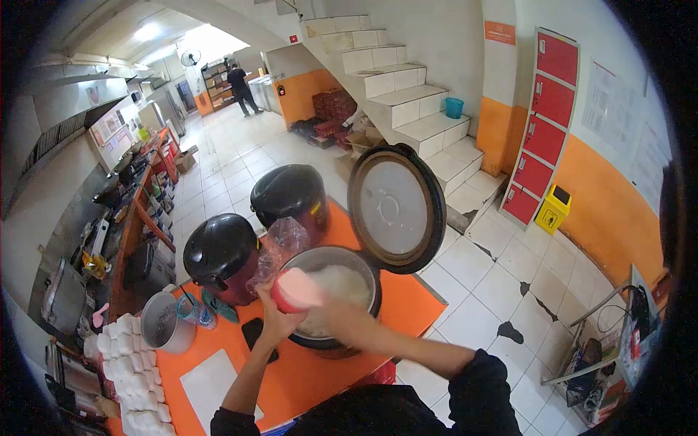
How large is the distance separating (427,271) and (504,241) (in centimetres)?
83.9

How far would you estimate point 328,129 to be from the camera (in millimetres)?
3091

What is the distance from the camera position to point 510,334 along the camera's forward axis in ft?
3.41

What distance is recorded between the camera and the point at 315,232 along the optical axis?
734mm

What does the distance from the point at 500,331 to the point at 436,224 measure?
148.1 cm

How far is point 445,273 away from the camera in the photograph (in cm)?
154.2

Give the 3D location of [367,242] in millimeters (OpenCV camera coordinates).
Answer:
(74, 61, 524)

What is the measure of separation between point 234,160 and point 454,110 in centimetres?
335.2

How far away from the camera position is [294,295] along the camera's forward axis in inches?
15.19

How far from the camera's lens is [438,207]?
33.4cm

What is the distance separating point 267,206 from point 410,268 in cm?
47.7

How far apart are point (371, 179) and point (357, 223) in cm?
11.9

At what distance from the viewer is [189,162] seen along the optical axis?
3.68 meters

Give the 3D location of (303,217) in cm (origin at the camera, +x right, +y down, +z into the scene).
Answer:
(-10.6, 0.2, 72.5)

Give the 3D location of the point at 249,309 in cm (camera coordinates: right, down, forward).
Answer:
(-29.1, 31.3, 66.7)

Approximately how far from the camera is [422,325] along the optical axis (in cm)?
61.0

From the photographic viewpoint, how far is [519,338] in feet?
3.22

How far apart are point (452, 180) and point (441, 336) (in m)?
1.25
